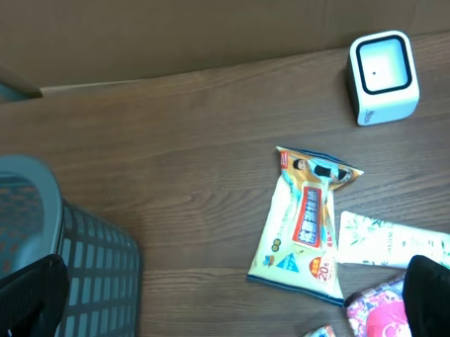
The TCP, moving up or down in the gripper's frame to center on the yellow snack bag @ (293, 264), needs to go 26 cm down.
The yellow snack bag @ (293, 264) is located 39 cm from the end effector's fingertips.
